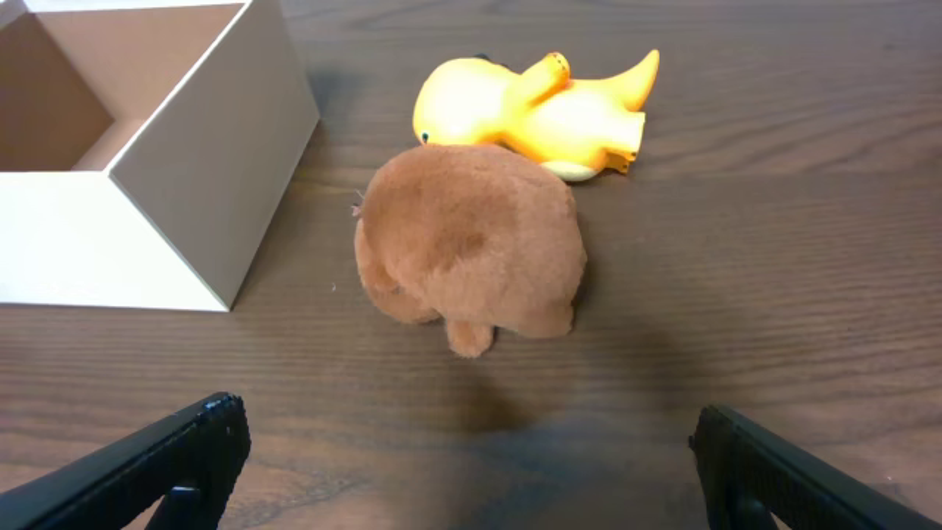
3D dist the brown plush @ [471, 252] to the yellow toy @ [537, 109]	4.7 inches
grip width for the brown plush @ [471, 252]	3.9 inches
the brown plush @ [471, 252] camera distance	7.5 inches
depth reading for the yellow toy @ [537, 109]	10.5 inches
